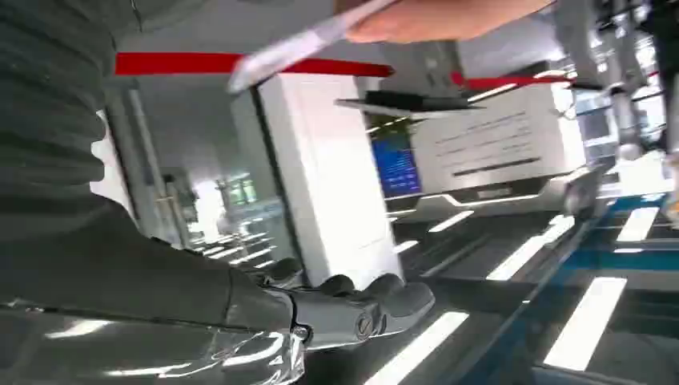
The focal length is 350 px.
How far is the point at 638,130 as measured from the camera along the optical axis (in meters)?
1.607

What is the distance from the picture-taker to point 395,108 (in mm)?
1043

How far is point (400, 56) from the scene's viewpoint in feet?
3.904

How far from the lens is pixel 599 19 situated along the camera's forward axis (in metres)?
1.602
